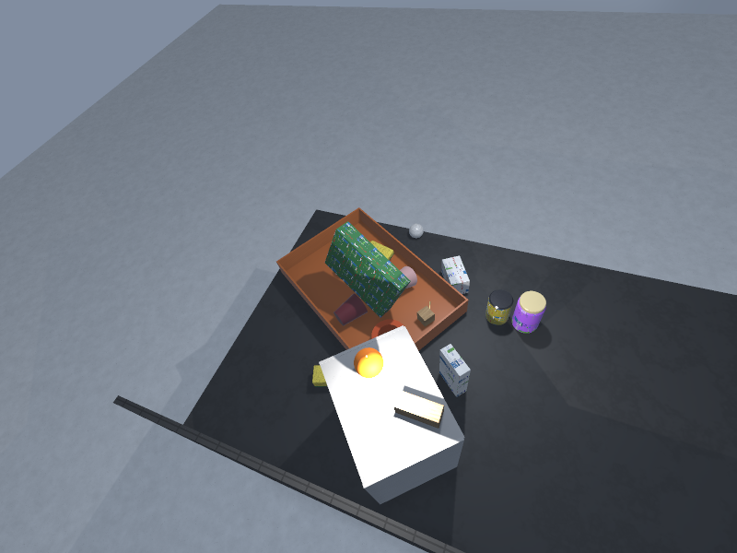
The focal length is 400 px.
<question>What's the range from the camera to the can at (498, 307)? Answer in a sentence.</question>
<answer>The estimated depth of the can at (498, 307) from the camera is 1.22 m.</answer>
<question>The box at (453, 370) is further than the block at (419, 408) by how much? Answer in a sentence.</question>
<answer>Compared with the block at (419, 408), the box at (453, 370) is farther from the lens by 0.24 m.</answer>
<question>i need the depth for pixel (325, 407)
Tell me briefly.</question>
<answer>The distance from the camera to pixel (325, 407) is 1.23 m.</answer>
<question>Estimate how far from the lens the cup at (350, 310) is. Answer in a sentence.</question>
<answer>Seen from the camera, the cup at (350, 310) lies at a depth of 1.33 m.</answer>
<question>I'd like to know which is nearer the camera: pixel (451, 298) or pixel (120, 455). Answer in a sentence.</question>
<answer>The nearer to the camera, of pixel (451, 298) and pixel (120, 455), is pixel (451, 298).</answer>
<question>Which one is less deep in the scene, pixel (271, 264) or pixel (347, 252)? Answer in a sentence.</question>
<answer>Between pixel (271, 264) and pixel (347, 252), the lens is nearest to pixel (347, 252).</answer>
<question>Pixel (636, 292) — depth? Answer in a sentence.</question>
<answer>From where the picture was taken, pixel (636, 292) is about 1.31 m away.</answer>
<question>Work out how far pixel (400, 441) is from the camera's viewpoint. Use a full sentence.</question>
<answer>The distance between the camera and pixel (400, 441) comes out to 0.85 m.</answer>
